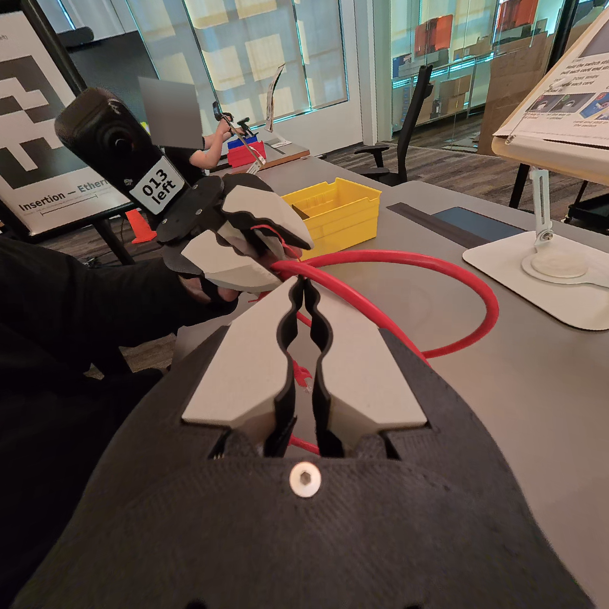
Subtracting the depth of the point at (x=605, y=513) from that of the point at (x=410, y=318) gives 19.2cm.
Checking the point at (x=353, y=60) against the point at (x=517, y=443), the one with less depth is the point at (x=517, y=443).
The image puts the point at (x=289, y=20) at a depth of 387.9cm.
